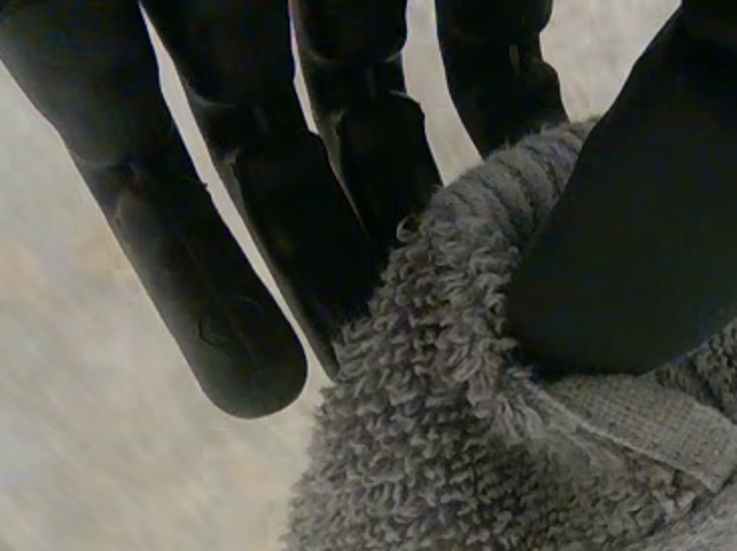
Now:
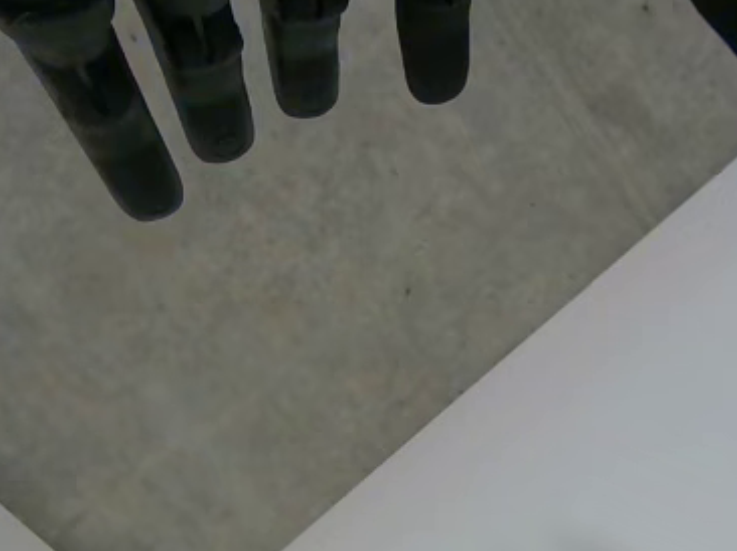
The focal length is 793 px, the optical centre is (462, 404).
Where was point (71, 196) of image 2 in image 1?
[67, 436]
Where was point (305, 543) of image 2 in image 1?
out of view
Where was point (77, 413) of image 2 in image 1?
out of view
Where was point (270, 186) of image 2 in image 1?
[261, 421]
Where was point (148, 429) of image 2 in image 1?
out of view
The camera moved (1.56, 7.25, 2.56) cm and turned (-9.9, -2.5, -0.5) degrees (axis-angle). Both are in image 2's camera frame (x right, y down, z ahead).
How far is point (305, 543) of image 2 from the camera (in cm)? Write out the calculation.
Same point in image 1: out of view, so can't triangulate
Estimated depth ≈ 66.2 cm
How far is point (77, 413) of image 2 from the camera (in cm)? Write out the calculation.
Same point in image 1: out of view, so can't triangulate
Estimated depth ≈ 62.5 cm
